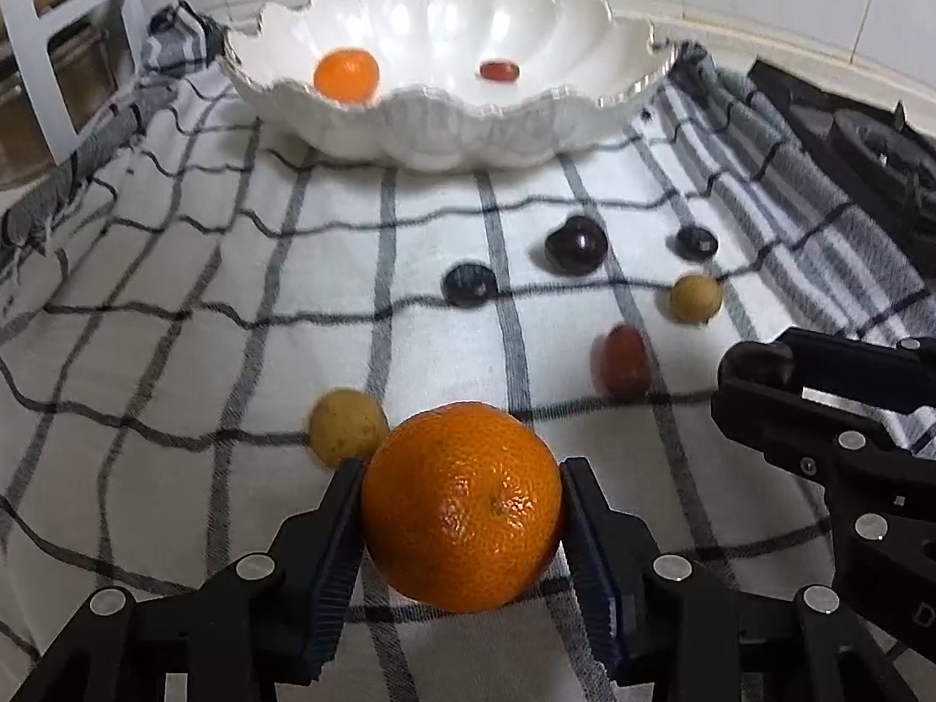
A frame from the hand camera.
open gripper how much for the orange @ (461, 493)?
Approximately 4.1 centimeters.
